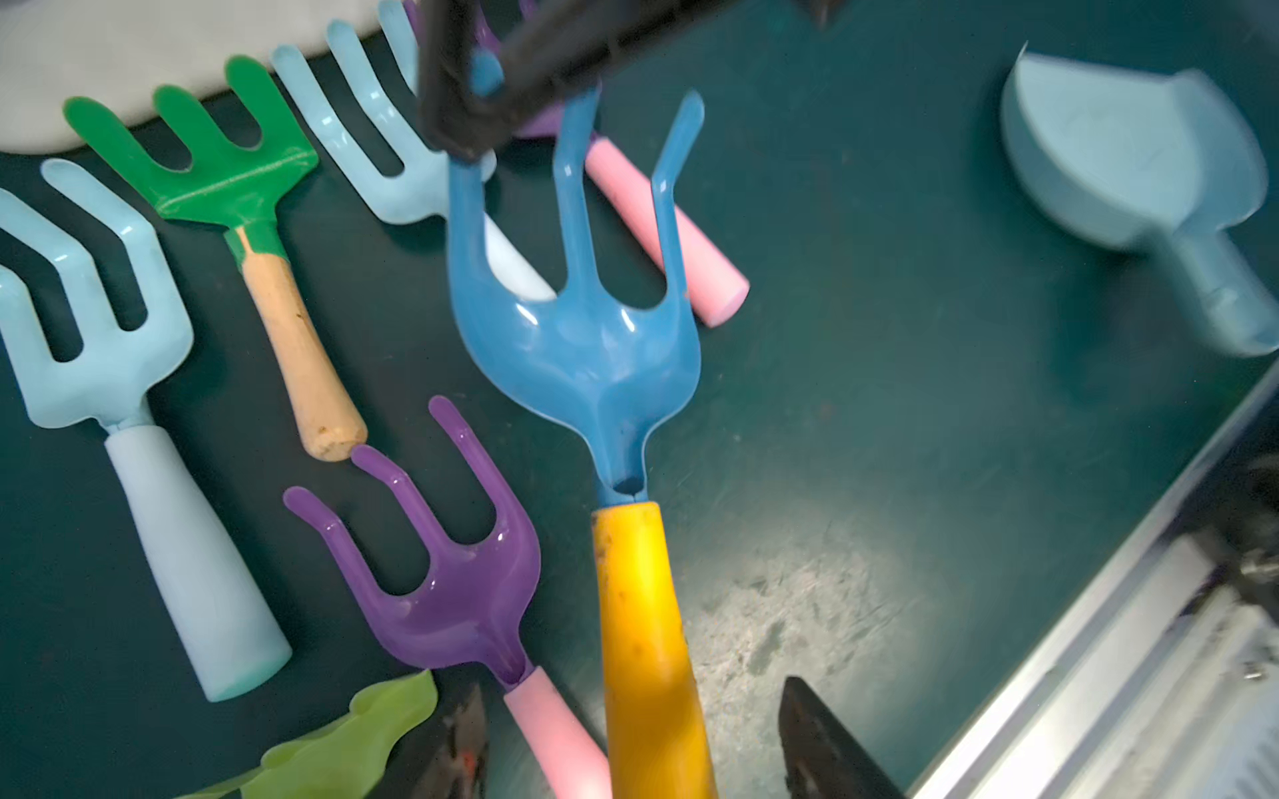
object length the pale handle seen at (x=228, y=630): 0.106 m.
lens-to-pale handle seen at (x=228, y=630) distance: 0.157 m.
